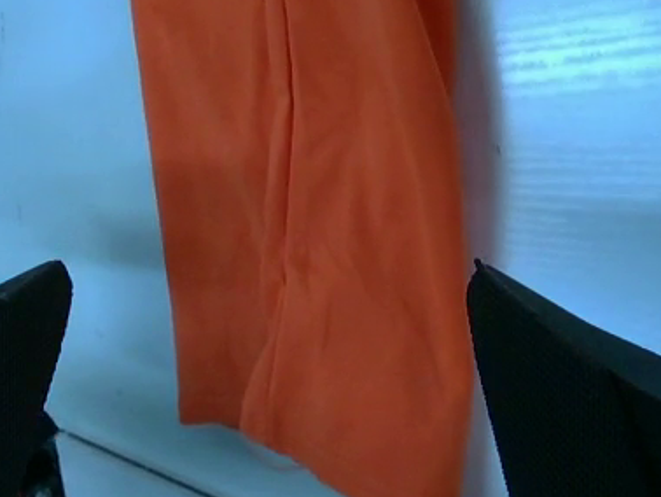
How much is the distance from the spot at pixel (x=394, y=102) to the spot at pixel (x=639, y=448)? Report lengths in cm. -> 18.0 centimeters
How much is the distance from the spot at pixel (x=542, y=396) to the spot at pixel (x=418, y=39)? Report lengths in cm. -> 15.4 centimeters
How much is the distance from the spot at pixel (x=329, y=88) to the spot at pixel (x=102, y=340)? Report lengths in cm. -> 26.4 centimeters
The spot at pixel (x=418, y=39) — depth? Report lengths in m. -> 0.231 meters
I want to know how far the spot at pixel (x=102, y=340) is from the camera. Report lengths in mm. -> 450 millimeters
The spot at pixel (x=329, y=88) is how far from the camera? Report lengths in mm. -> 272 millimeters
